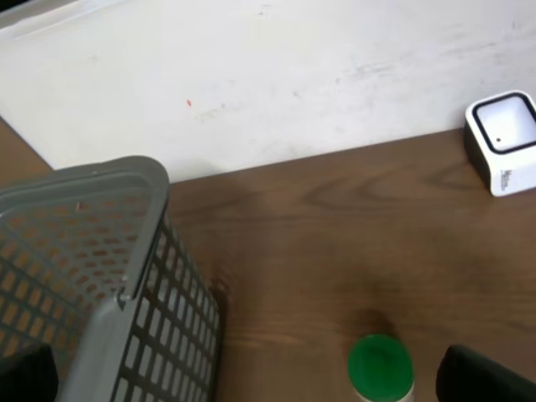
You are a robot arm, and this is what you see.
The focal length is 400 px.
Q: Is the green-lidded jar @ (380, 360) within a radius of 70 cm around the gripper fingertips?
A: Yes
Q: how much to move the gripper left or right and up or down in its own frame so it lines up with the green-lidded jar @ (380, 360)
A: 14.2 cm right and 23.8 cm down
